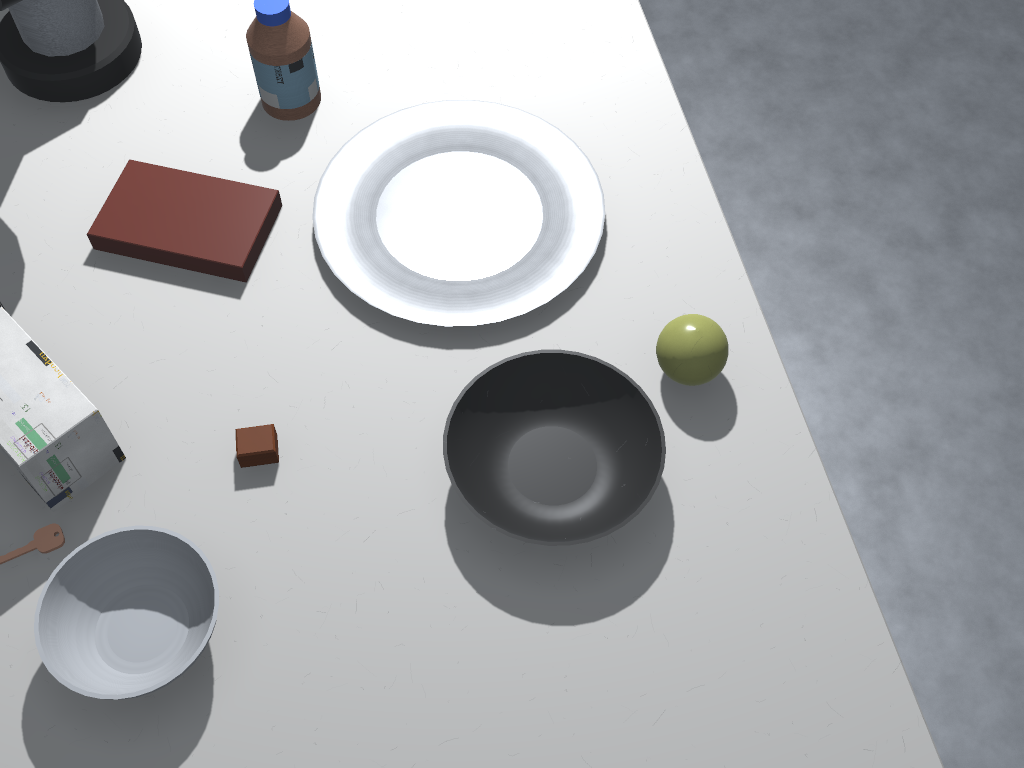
Question: I want to know how far the block at (257, 445) is from the camera.
Answer: 88.8 cm

Question: I want to know how far the key at (39, 542) is from the camera.
Answer: 86.3 cm

Question: I want to know how far the plate at (458, 213) is from the camera.
Answer: 102.8 cm

Question: I want to know how far the surface at (488, 455) is from the camera.
Answer: 90.0 cm

